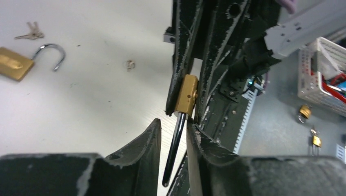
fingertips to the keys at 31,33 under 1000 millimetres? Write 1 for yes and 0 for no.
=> 1
